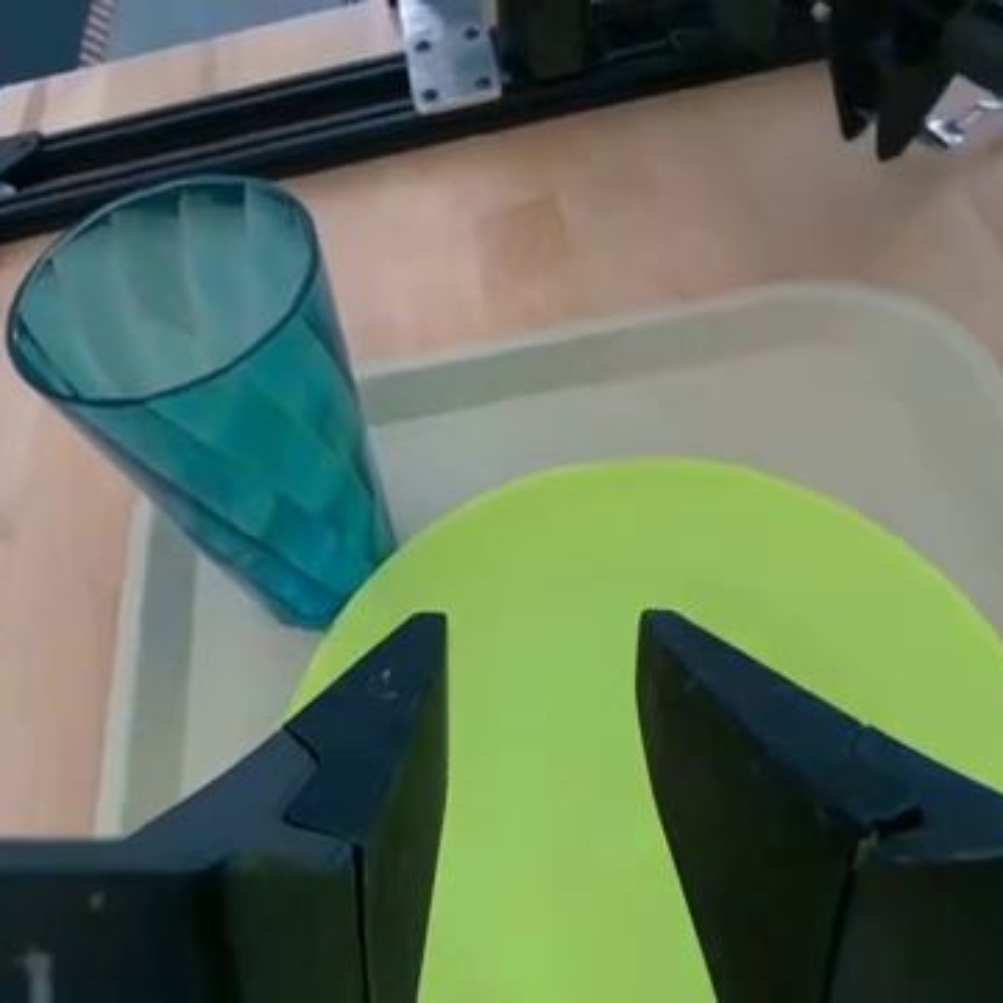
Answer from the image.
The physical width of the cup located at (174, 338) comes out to 80 millimetres.
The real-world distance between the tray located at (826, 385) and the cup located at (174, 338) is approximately 259 millimetres.
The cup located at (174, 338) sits 293 millimetres from the camera.
